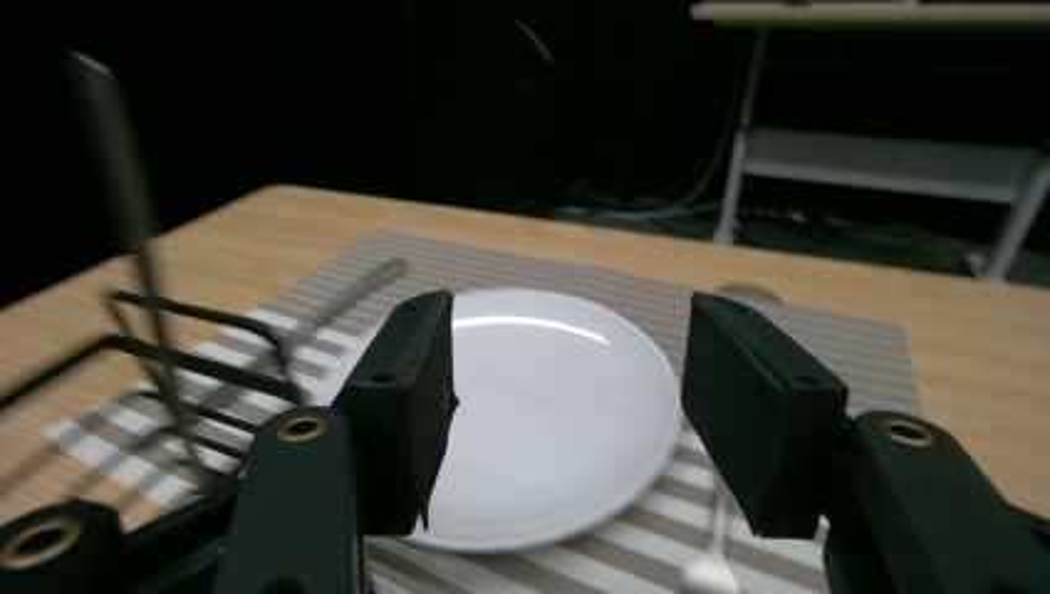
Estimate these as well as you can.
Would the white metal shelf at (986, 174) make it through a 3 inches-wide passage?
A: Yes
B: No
B
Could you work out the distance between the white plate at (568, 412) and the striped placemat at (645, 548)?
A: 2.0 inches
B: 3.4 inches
B
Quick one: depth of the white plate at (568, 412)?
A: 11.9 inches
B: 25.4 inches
A
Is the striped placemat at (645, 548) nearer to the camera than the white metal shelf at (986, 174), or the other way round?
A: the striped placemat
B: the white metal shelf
A
